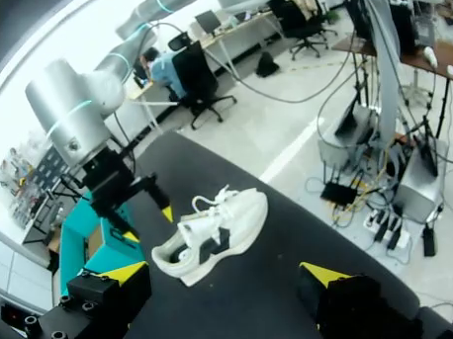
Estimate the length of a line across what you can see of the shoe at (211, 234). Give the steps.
Real size ~ 25.8 cm
Edges: (177, 277), (249, 188)
Size in the image = sqrt((249 - 177)**2 + (277 - 188)**2) = 114 px
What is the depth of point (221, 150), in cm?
203.6
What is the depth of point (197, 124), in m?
2.62
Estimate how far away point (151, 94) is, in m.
2.97
